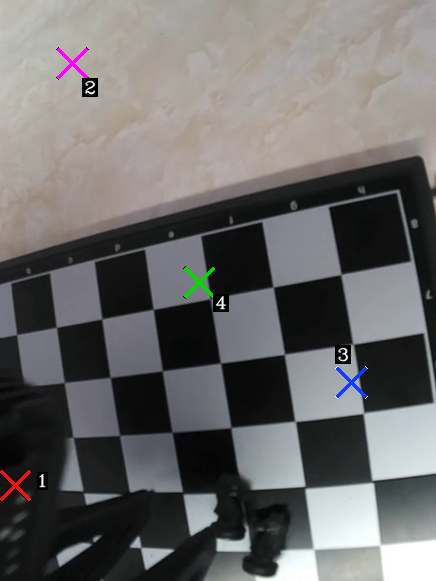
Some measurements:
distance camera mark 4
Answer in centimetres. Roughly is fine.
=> 23 centimeters
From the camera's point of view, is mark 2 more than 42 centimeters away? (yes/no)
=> no
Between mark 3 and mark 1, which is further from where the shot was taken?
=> mark 3
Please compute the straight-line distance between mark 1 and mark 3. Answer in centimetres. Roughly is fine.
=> 15 centimeters
